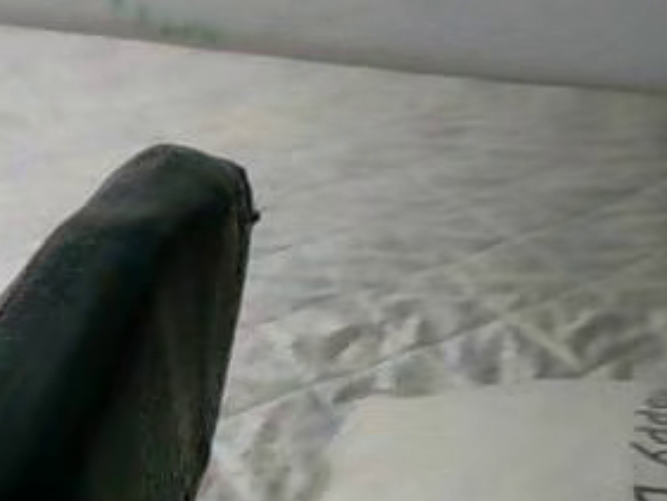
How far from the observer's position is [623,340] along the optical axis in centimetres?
79.1

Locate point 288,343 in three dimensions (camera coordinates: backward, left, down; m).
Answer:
(-0.796, 0.033, 0.072)

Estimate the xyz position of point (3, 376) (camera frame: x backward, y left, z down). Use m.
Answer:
(-0.065, 0.020, 0.008)

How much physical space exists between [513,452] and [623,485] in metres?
0.062

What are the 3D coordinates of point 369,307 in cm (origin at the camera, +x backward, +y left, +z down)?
(-83.4, -3.2, 4.7)

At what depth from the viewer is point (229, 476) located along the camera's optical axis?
681mm

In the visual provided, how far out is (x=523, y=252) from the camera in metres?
0.903

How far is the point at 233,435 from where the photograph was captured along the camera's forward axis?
2.329 feet

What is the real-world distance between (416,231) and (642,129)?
372mm

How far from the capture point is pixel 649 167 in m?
1.045

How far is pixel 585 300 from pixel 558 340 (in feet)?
0.215

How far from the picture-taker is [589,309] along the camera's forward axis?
82.6 centimetres

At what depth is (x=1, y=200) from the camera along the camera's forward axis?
3.242ft

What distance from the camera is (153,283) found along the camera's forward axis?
0.075 m

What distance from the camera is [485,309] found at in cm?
82.9
